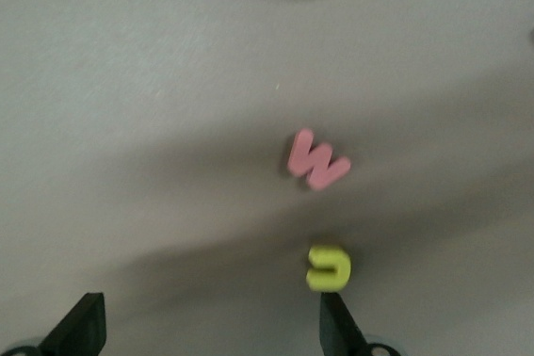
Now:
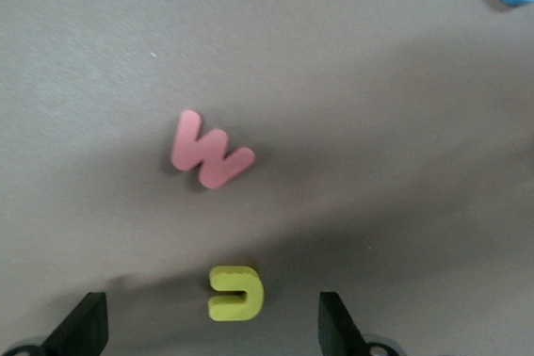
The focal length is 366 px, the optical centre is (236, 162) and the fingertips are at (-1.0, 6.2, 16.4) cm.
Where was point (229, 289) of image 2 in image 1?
[324, 266]
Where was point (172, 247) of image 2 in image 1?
[282, 232]
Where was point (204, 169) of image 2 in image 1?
[313, 174]
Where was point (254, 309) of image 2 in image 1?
[343, 281]
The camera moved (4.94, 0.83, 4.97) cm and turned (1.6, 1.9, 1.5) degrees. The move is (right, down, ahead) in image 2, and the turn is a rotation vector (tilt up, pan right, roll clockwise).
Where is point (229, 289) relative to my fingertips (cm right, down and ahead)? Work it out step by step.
Same point in image 1: (324, 266)
Lens distortion: small
With the camera's turn undone = (324, 266) rotated by (-1.6, -1.9, -1.5) degrees = (315, 274)
Disparity in x = 315 - 229 = 86 px
Pixels from centre = 315 - 236 = 79 px
Depth = (focal length * move right - pixels from centre * move ahead) / disparity = (366 * 4.94 - 79 * 4.97) / 86 = (1808.04 - 392.63) / 86 = 1415.41 / 86 = 16.5 cm
Right of the camera = (x - centre x) * depth / focal length = (229 - 236) * 16.5 / 366 = -0.3 cm
Down from the camera = (y - centre y) * depth / focal length = (289 - 162) * 16.5 / 366 = 5.7 cm
From the fingertips = (right, down, depth) - fingertips = (-0.3, 5.7, 16.5) - (-1.0, 6.2, 16.4) = (0.7, -0.5, 0.1) cm
Between the fingers? yes
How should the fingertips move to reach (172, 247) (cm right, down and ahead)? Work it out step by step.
Same point in image 1: (282, 232)
Lens distortion: small
With the camera's turn undone = (282, 232) rotated by (-1.6, -1.9, -1.5) degrees = (272, 241)
Disparity in x = 272 - 172 = 100 px
Pixels from centre = 272 - 236 = 36 px
Depth = (focal length * move right - pixels from centre * move ahead) / disparity = (366 * 4.94 - 36 * 4.97) / 100 = (1808.04 - 178.92) / 100 = 1629.12 / 100 = 16.3 cm
Right of the camera = (x - centre x) * depth / focal length = (172 - 236) * 16.3 / 366 = -2.9 cm
Down from the camera = (y - centre y) * depth / focal length = (247 - 162) * 16.3 / 366 = 3.8 cm
From the fingertips = (right, down, depth) - fingertips = (-2.9, 3.8, 16.3) - (-1.0, 6.2, 16.4) = (-1.9, -2.4, -0.1) cm
Between the fingers? no
